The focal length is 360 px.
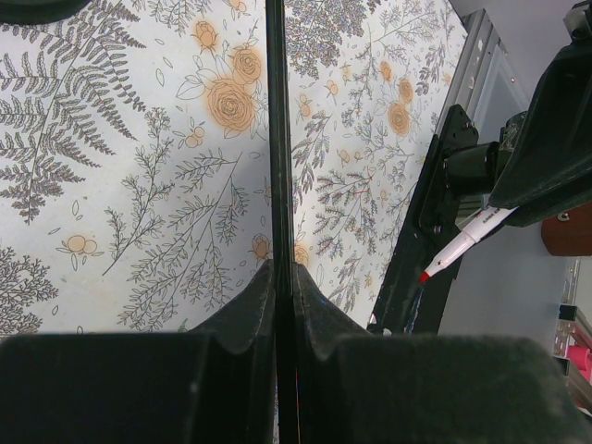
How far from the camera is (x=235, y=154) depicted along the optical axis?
29.1 centimetres

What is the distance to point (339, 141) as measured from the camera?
1.185 feet

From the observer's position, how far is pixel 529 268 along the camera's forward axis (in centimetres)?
62.5

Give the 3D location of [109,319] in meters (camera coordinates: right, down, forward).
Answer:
(-0.115, 0.060, 0.230)

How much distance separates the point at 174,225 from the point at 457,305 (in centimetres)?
39.0

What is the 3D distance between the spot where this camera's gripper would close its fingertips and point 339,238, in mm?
211

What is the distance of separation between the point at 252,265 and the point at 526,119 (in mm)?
207

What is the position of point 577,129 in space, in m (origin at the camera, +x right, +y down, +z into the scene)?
(0.132, -0.043, 0.163)

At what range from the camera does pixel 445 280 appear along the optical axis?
0.462 metres

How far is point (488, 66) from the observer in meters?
0.567

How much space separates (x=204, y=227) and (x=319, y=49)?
211 mm

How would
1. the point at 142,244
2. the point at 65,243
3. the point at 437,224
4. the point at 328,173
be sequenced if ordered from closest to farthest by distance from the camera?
the point at 65,243 < the point at 142,244 < the point at 328,173 < the point at 437,224

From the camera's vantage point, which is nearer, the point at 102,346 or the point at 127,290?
the point at 102,346

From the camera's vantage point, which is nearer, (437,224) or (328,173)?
(328,173)

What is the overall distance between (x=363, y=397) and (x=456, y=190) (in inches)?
18.60

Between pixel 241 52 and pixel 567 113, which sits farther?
pixel 241 52

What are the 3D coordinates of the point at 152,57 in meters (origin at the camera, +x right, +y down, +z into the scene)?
(-0.097, -0.119, 0.255)

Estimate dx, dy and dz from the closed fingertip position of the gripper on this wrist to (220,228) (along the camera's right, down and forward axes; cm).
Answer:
(-5.1, -1.5, 13.0)

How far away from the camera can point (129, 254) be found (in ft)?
0.785

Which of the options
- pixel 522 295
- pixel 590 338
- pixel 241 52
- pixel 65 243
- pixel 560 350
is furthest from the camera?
pixel 590 338

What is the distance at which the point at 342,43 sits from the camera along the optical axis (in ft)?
1.218

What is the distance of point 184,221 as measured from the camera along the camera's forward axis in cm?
26.3

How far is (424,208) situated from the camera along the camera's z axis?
17.03 inches

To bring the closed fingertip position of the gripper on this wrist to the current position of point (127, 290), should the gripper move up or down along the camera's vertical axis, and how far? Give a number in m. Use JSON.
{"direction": "down", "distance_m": 0.025}

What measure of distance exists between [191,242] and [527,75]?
0.661 meters

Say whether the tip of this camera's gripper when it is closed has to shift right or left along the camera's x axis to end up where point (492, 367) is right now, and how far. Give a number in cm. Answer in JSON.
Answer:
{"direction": "right", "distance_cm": 1.9}

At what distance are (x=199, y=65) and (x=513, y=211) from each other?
0.771ft
